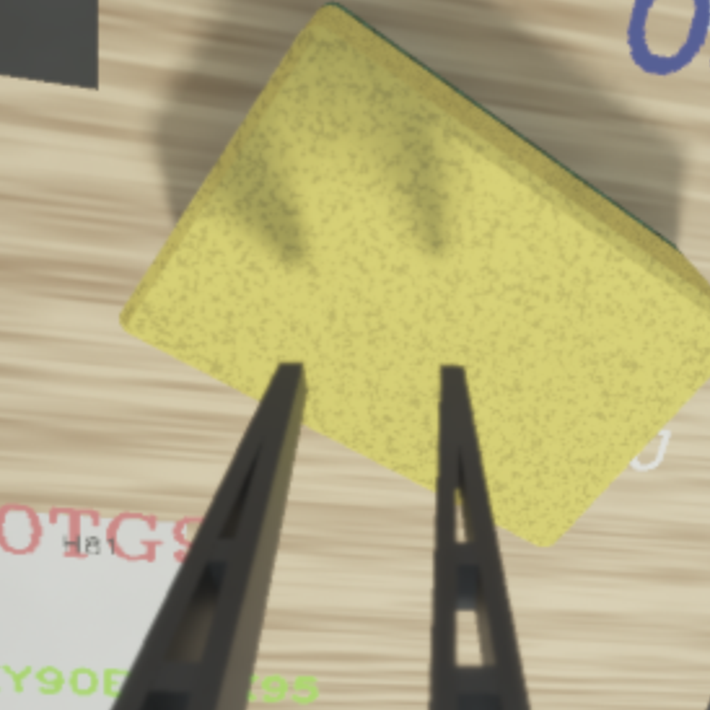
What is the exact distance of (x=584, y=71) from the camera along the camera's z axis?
0.140 meters

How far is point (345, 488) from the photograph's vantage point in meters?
0.194

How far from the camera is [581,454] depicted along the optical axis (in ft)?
0.458

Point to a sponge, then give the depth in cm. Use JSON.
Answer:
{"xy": [431, 275], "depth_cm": 12.3}

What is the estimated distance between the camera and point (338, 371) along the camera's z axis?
0.435 ft

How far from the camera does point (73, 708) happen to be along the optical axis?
0.764 ft

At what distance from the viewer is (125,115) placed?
0.150m

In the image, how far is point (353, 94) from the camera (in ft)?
0.356
